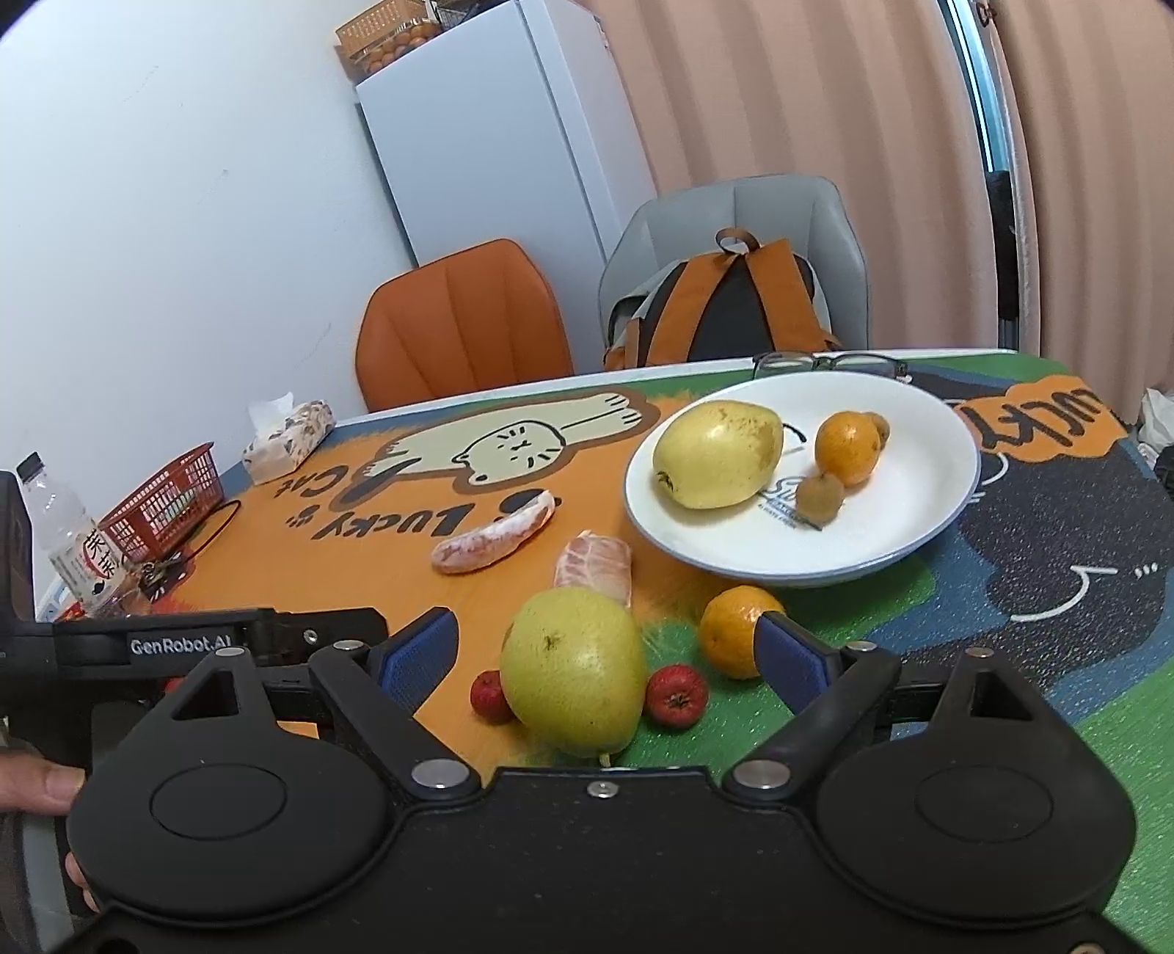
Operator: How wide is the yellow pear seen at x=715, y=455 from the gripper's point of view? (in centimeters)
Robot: I'd put it at 7.5 centimeters.
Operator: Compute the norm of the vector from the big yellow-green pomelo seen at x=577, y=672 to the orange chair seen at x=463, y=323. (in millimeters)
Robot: ~1103 millimeters
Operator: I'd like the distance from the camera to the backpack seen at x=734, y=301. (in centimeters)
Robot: I'd estimate 73.8 centimeters.
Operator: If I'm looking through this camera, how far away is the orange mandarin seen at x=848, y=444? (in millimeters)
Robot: Estimated at 286 millimeters.
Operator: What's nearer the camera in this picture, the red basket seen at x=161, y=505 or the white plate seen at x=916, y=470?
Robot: The white plate sits closer.
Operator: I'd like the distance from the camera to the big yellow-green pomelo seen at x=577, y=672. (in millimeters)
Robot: Roughly 194 millimeters from the viewpoint.
